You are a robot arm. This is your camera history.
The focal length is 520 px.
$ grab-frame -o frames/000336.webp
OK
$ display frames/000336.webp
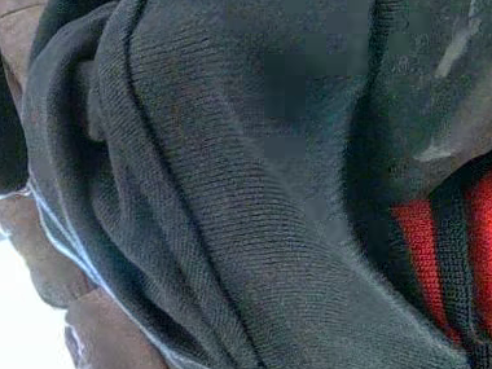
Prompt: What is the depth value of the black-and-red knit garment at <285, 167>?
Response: 0.098m.

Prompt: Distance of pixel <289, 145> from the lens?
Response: 0.097m.

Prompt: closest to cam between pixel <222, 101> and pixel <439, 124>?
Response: Pixel <439, 124>.

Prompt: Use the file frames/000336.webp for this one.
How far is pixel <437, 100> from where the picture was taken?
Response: 0.076m.

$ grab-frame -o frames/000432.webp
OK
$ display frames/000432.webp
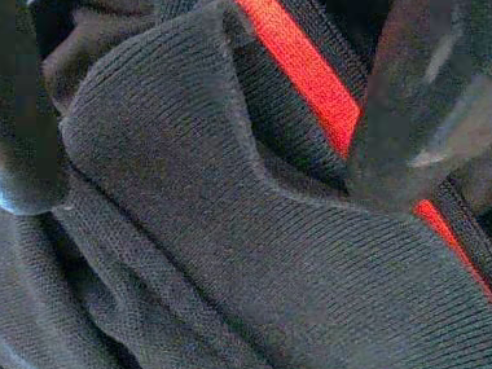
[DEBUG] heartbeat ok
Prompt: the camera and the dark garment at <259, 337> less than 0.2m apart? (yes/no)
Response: Yes.

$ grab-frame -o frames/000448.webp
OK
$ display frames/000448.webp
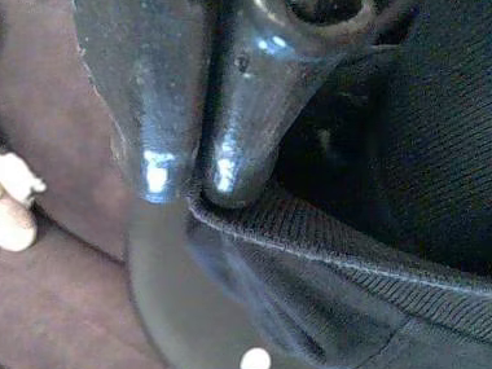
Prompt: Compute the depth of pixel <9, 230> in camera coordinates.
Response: 0.824m.

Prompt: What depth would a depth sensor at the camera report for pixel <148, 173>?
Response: 0.077m.

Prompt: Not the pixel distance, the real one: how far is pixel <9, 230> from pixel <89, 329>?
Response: 0.217m.

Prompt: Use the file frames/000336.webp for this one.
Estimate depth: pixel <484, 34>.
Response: 0.066m.

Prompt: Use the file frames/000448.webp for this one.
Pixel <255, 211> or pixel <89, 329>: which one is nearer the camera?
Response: Pixel <255, 211>.

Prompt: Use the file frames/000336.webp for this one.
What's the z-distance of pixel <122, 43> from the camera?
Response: 0.100m.

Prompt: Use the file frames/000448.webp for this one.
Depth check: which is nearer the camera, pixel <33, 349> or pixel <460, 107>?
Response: Pixel <460, 107>.

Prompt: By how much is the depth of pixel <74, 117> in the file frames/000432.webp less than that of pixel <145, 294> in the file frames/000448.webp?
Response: 0.262m.

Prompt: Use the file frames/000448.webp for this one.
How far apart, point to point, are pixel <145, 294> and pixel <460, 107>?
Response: 0.296m.

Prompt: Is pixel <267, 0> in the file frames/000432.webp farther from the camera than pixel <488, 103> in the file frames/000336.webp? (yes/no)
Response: Yes.

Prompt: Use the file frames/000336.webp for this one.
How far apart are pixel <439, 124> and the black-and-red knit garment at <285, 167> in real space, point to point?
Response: 0.030m.

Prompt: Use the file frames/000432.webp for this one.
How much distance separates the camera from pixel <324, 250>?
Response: 0.103m.

